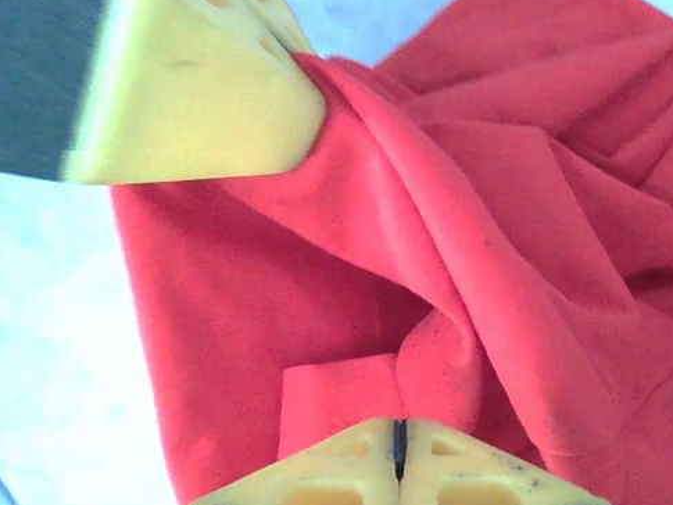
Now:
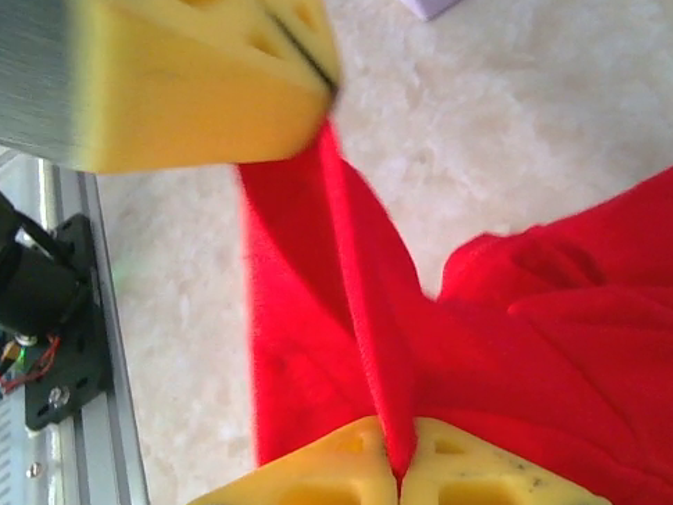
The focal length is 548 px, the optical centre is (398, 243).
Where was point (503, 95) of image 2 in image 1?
out of view
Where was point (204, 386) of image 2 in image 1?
[51, 370]
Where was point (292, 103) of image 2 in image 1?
moved
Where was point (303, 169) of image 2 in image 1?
moved
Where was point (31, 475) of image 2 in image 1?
out of view
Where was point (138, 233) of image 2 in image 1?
out of view
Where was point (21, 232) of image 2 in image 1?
out of view
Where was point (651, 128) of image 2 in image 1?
out of view
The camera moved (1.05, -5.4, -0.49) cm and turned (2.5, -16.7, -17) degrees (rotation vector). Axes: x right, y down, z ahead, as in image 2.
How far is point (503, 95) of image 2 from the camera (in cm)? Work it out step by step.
Match in image 1: out of view, so can't triangulate
Depth by eye ≈ 38.6 cm
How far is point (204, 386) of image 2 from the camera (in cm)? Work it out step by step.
Match in image 1: (51, 370)
Lens distortion: small
Without the rotation = (51, 370) rotated by (-2.5, 16.7, 17) degrees = (220, 304)
Parallax in y = 304 - 386 = -82 px
Pixels from centre = 304 - 243 = 61 px
Depth = (focal length · move down - pixels from centre · move ahead) / parallax = (548 · (-5.4) - 61 · (-0.49)) / (-82) = (-2959.2 - (-29.89)) / (-82) = -2929.31 / (-82) = 35.7 cm
